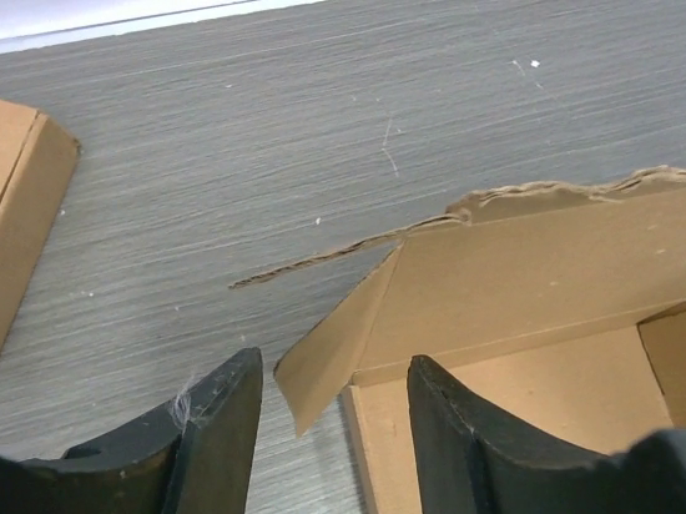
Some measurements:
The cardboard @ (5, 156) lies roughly 0.306 meters from the fingertips.
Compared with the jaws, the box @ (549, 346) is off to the right.
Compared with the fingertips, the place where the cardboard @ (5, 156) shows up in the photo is higher.
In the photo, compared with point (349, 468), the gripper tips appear higher.
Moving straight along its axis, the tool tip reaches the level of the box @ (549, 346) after 0.141 meters.
